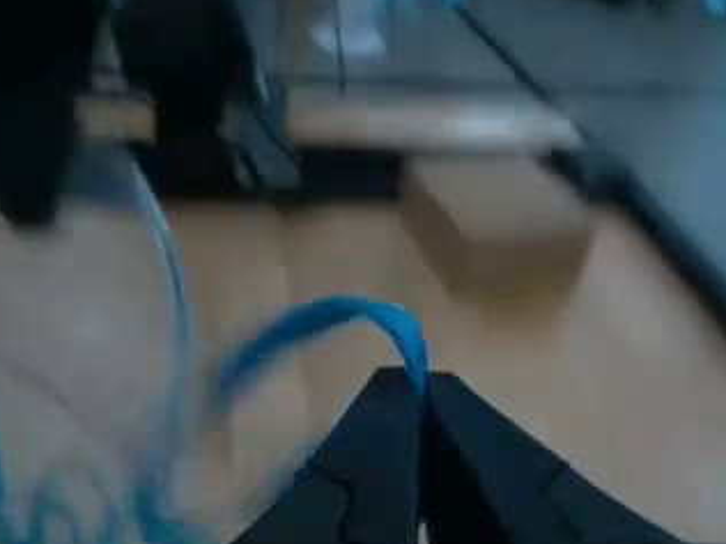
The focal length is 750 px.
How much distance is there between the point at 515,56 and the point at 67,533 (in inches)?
131.22

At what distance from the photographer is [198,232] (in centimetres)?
55.3

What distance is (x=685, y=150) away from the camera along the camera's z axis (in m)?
2.747

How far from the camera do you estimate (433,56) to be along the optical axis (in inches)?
129.20

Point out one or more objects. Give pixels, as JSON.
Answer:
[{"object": "bag", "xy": [44, 354]}]

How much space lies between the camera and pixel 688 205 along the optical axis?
7.850 feet

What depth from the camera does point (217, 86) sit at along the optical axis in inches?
20.71

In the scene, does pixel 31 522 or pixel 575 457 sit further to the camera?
pixel 575 457

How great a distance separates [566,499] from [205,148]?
524 mm

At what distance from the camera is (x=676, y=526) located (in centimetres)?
38.6

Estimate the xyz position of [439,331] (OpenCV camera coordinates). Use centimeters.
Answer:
(5.0, 3.9, 49.1)

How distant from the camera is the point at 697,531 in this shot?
1.262 ft

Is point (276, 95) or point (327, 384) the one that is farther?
point (276, 95)

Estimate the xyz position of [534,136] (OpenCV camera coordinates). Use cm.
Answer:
(16.7, -13.3, 73.8)

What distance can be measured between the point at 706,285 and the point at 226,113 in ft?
1.227

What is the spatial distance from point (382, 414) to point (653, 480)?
36.9cm

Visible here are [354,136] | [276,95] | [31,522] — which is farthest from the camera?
[354,136]

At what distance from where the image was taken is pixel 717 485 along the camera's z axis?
0.412 meters
